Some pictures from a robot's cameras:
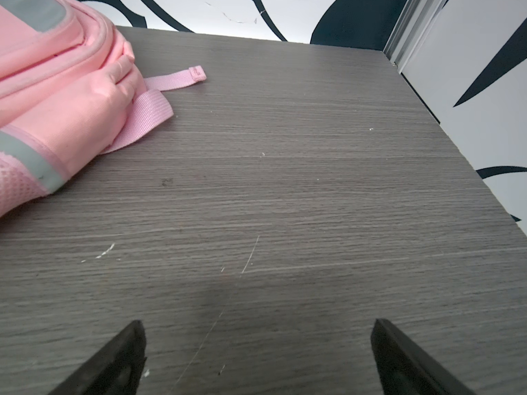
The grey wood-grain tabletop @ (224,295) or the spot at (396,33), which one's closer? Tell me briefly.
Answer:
Looks like the grey wood-grain tabletop @ (224,295).
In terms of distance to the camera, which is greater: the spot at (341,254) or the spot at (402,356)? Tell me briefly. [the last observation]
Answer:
That would be the spot at (341,254).
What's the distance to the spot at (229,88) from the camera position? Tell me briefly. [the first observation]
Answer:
I'd say 271 millimetres.
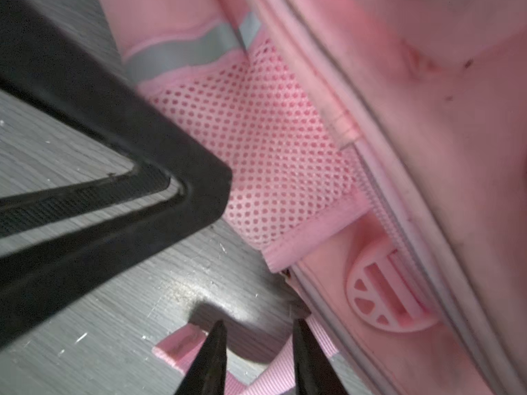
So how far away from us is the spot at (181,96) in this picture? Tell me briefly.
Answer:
I'd say 74 millimetres.
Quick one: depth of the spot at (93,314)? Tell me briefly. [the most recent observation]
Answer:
It's 140 millimetres away.
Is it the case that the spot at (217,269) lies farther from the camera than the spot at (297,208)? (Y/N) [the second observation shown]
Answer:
Y
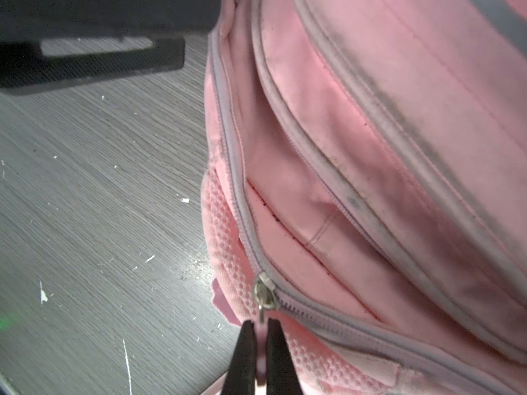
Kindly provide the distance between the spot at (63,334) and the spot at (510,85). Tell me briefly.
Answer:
I'd say 352 millimetres.
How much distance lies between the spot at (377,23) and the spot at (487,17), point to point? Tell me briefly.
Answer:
Close to 42 millimetres.
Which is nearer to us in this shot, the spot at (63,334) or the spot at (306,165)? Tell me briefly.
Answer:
the spot at (306,165)
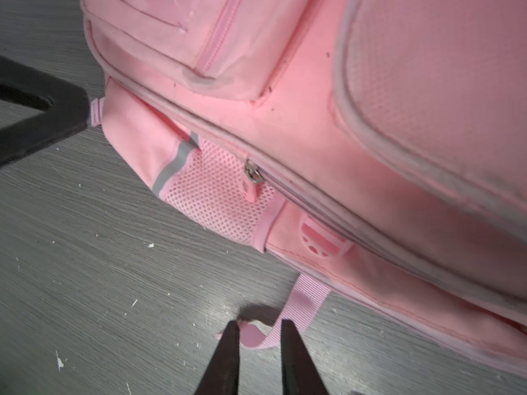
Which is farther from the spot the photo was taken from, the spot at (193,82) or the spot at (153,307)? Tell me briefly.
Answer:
The spot at (153,307) lies farther out.
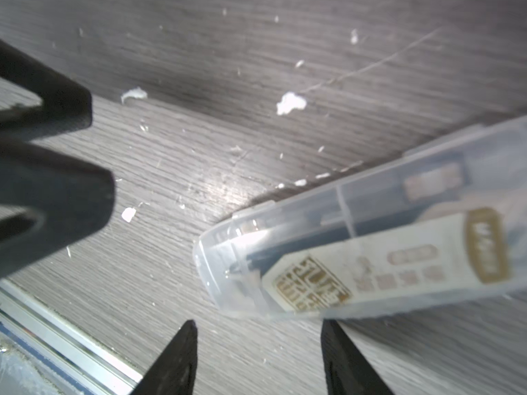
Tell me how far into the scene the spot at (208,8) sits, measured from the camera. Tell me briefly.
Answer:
Looks like 86 millimetres.
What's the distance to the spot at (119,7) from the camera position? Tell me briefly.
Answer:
I'd say 98 millimetres.
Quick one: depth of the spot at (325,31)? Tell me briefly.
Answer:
Roughly 75 millimetres.
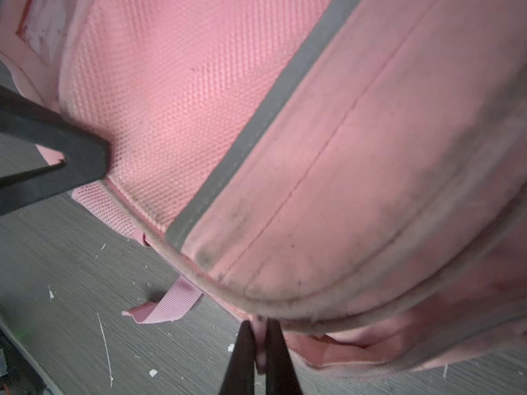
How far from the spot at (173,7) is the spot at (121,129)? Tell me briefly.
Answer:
Estimated: 46 millimetres.
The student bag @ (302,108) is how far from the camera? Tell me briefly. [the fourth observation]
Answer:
It's about 98 millimetres away.
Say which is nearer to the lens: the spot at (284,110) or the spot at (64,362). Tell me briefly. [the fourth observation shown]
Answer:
Should be the spot at (284,110).
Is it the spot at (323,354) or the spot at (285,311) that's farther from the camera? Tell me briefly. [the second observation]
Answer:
It would be the spot at (285,311).
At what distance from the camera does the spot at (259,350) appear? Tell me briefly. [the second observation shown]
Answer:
126 millimetres, roughly.
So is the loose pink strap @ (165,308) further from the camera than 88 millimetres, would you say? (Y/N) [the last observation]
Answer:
Y
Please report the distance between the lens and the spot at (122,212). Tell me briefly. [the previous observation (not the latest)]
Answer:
Looks like 133 millimetres.
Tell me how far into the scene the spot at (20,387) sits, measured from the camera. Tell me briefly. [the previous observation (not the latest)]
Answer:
253 millimetres from the camera.
